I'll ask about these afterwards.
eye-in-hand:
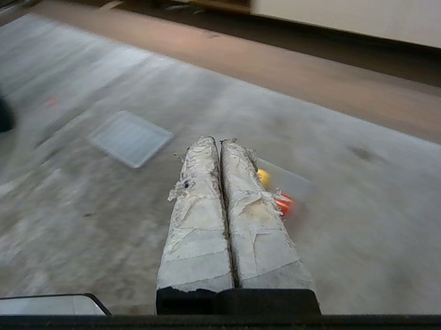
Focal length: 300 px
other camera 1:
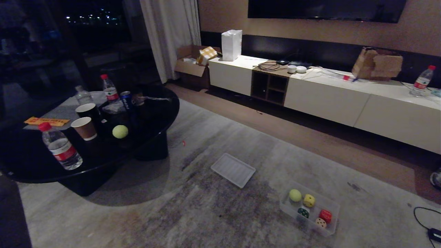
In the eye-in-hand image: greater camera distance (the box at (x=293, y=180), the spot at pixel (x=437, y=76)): the spot at pixel (x=437, y=76)
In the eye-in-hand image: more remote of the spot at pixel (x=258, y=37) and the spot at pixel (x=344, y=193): the spot at pixel (x=258, y=37)
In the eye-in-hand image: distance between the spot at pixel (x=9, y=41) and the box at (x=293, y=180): 185 cm
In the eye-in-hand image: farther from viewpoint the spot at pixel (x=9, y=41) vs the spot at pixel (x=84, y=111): the spot at pixel (x=9, y=41)
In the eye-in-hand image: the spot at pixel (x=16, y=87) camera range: 132 cm
